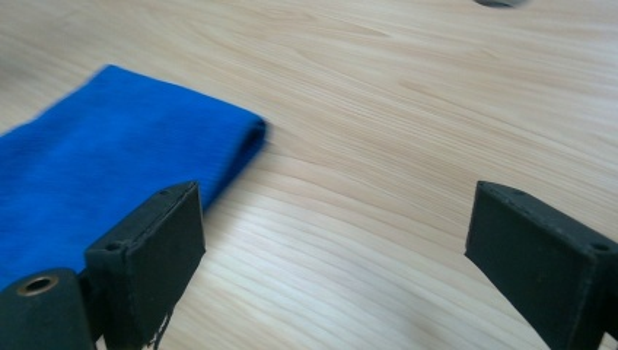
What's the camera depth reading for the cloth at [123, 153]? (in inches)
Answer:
Roughly 7.6 in from the viewpoint.
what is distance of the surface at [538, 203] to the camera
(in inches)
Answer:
Roughly 3.1 in.
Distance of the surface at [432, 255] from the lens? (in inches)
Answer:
I'd estimate 5.9 in.
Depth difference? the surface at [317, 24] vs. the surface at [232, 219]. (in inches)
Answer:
4.6 in, approximately.
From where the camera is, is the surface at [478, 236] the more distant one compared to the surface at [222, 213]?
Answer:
no
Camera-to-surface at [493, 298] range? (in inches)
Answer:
Around 5.3 in.
